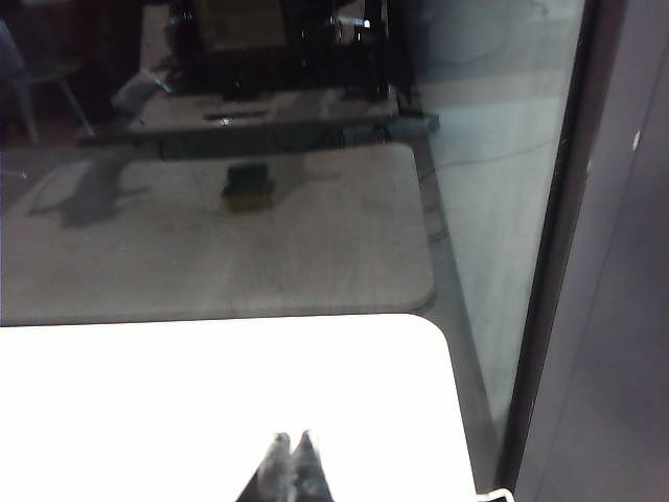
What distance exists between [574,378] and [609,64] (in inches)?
14.42

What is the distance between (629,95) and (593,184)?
79 mm

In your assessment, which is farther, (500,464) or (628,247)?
(500,464)

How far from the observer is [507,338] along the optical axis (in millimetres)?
603

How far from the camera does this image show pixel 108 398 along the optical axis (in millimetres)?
491

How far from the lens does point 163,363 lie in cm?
52.5

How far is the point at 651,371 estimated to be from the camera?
55.6 centimetres

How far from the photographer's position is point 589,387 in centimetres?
57.8

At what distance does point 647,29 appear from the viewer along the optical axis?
34.1 centimetres

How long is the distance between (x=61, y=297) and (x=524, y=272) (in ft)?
1.787

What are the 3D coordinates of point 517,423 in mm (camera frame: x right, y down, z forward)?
(248, 242, 667)

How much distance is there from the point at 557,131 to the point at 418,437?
1.006ft

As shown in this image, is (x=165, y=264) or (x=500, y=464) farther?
(x=500, y=464)

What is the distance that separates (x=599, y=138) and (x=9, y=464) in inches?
23.44

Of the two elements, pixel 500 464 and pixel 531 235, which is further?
pixel 500 464

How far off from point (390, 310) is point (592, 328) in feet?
0.724

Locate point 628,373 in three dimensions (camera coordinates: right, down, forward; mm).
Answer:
(338, 146, 560)

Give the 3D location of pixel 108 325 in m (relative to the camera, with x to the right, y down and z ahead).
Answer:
(-0.283, 0.093, 0.582)

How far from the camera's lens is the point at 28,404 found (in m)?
0.493

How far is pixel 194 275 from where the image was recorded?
1.800 ft

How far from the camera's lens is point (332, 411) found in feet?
1.495
